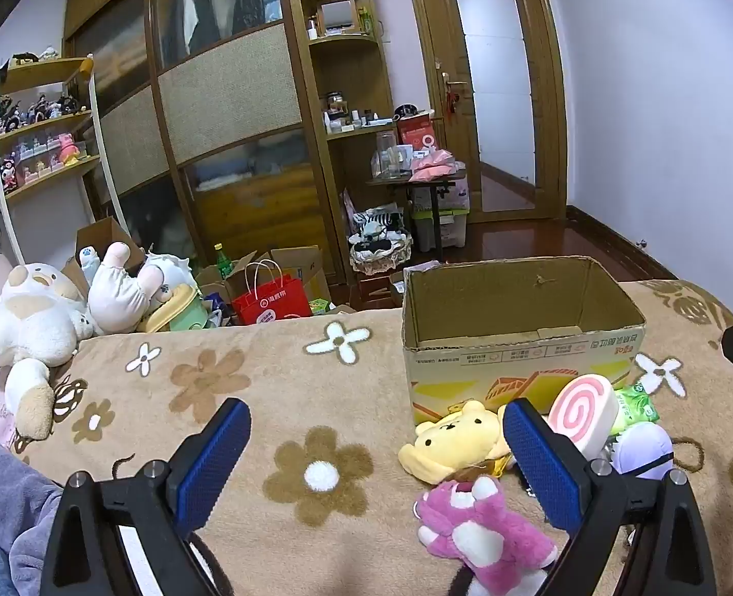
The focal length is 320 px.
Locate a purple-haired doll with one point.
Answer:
[643, 448]

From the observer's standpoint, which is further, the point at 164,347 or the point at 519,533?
the point at 164,347

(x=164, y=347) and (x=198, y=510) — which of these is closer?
(x=198, y=510)

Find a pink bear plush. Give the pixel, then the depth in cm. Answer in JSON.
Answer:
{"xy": [478, 532], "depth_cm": 17.0}

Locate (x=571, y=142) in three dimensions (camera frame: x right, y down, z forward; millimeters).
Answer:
(1354, -1060, 1598)

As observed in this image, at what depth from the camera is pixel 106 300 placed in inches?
23.58

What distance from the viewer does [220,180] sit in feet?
4.334

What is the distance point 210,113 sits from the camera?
107.3cm

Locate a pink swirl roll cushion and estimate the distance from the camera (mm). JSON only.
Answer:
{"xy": [583, 413], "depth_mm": 209}

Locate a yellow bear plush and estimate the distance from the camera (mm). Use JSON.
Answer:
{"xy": [456, 441], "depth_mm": 239}

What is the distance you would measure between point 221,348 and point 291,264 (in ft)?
2.593

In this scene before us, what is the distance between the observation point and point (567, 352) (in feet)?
0.755

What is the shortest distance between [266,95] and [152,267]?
825mm

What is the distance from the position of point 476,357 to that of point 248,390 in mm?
306

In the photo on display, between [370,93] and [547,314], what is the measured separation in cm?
134.6

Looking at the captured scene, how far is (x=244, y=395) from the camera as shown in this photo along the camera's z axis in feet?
1.282

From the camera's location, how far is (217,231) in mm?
1438

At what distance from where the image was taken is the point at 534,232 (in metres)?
1.763

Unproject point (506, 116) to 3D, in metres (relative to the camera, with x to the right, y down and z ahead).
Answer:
(0.858, -1.151, 1.602)

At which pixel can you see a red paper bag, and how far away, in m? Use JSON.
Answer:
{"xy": [272, 300], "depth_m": 0.977}

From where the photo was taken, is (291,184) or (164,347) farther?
(291,184)

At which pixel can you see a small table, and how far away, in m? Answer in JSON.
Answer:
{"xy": [417, 182], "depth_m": 1.089}

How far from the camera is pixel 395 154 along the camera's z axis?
121.7cm
